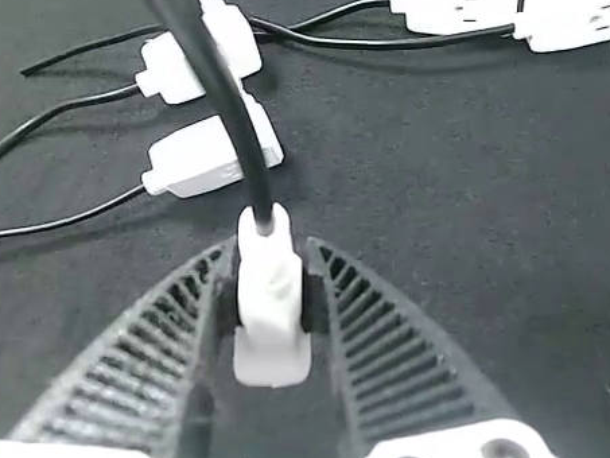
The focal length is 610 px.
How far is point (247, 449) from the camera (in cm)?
20.3
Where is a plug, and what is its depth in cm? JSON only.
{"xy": [267, 326], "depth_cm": 12.1}
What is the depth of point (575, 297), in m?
0.212
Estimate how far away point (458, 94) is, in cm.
26.7
